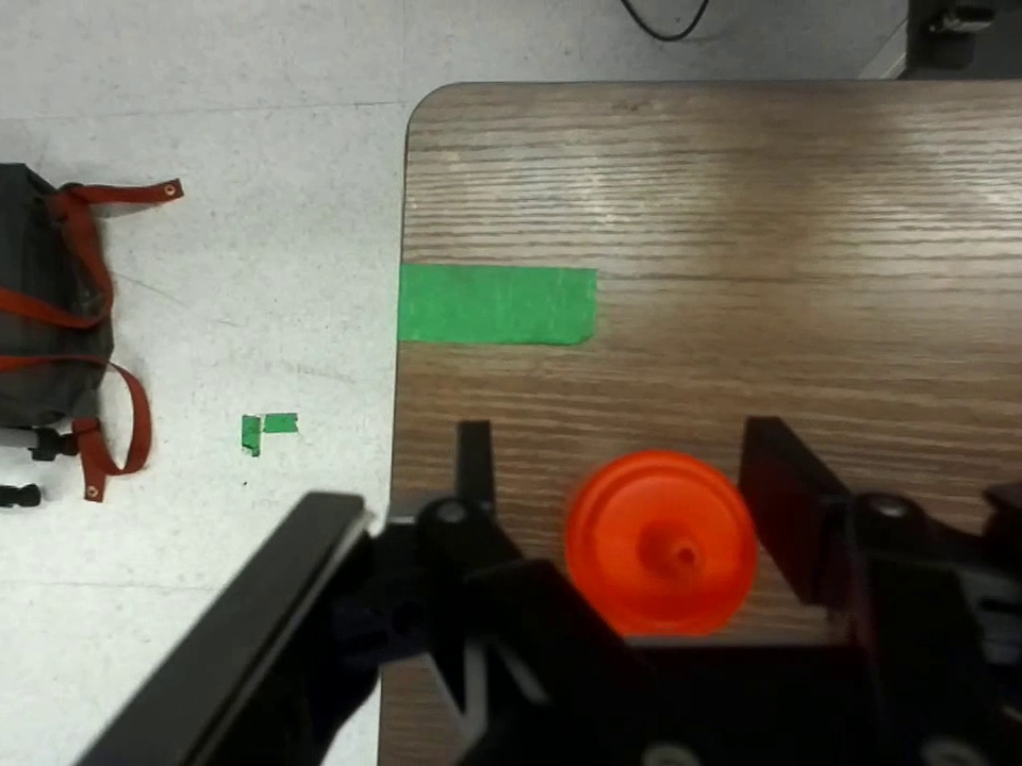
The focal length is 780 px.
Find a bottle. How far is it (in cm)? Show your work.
Pixel: (660, 542)
Edge pixels: (564, 544), (757, 542)
Apparent size = sqrt((757 - 564)^2 + (544 - 542)^2) = 193 px
Real size ≈ 3.4 cm
Depth = focal length * real size / apparent size = 780 * 3.4 / 193 = 13.7 cm
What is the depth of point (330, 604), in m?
0.105
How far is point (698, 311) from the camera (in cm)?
23.2
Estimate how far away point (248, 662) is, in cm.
9.0
